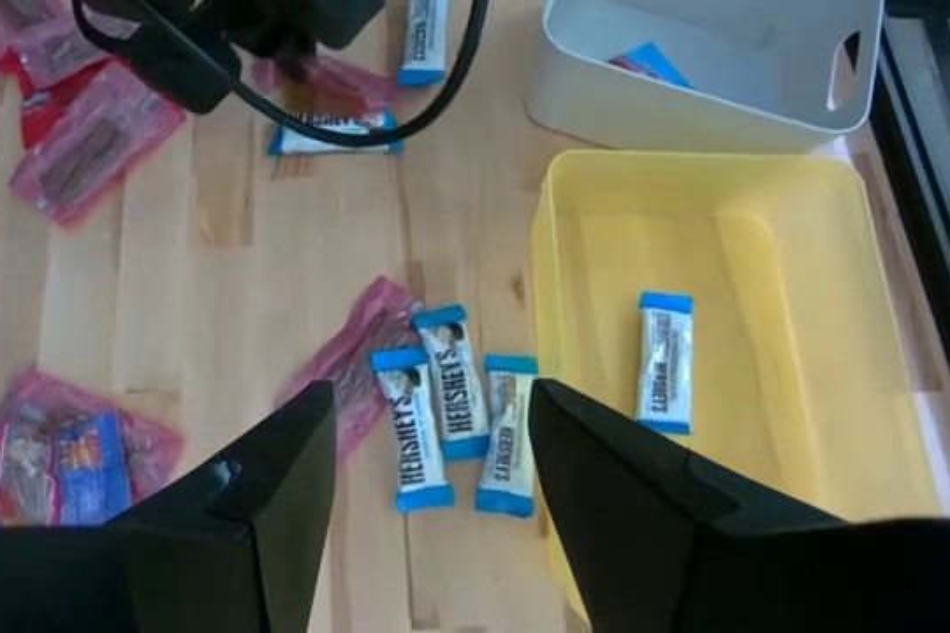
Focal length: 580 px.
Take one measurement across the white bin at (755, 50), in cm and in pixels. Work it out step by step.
Real size ≈ 19.6 cm
Edges: (533, 76), (873, 76)
Apparent size = 873 - 533 = 340 px
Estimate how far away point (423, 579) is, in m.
0.33
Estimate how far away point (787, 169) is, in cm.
34.0
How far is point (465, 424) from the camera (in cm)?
33.8
